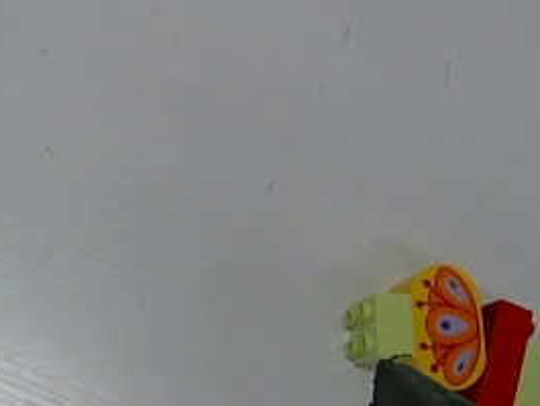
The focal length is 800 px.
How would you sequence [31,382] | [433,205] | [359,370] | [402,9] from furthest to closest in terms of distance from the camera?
[402,9]
[433,205]
[359,370]
[31,382]

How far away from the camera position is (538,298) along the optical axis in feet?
1.49

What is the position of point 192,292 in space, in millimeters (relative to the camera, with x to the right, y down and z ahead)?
(-39, 45, 400)

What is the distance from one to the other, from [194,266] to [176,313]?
0.086 feet

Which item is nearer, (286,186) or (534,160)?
(286,186)

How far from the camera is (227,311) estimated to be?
402 mm

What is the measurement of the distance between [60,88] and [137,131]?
0.150 feet

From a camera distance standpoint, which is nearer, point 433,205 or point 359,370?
point 359,370

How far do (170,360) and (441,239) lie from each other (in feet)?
0.54

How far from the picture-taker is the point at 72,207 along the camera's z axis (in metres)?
0.40

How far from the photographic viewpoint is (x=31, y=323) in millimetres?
372

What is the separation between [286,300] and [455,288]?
84 millimetres

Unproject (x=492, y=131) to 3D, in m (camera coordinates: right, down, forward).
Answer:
(0.126, -0.040, 0.481)

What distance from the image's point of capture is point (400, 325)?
0.39 m

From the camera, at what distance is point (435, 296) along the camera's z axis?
402 mm

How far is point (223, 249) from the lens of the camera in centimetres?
41.1

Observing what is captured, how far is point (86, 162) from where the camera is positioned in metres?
0.41

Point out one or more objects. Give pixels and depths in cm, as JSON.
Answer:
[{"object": "table", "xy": [143, 94], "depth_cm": 42.7}]
